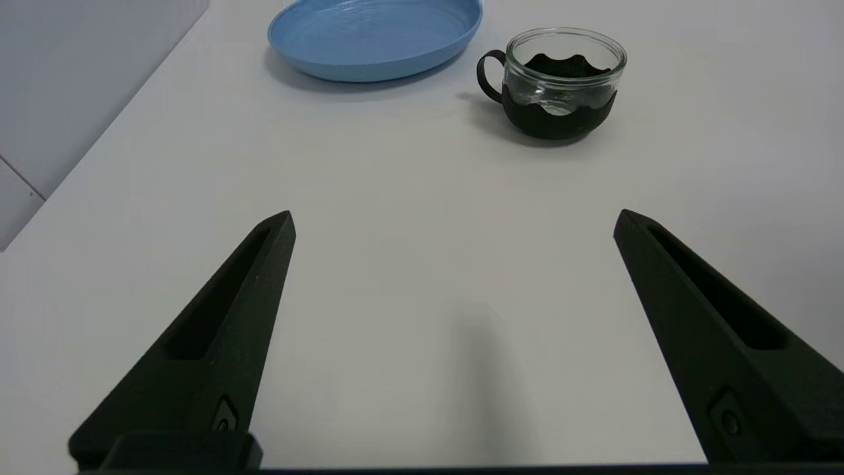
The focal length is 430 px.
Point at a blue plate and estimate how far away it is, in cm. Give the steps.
Location: (347, 40)
Edge pixels: (269, 41), (469, 41)
Size in the image = 469 - 269 = 200 px
Physical size ≈ 18.8 cm
Depth = focal length × physical size / size in the image = 430 × 18.8 / 200 = 40.4 cm
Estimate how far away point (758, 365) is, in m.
0.07
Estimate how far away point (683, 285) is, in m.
0.09
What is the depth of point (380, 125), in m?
0.33
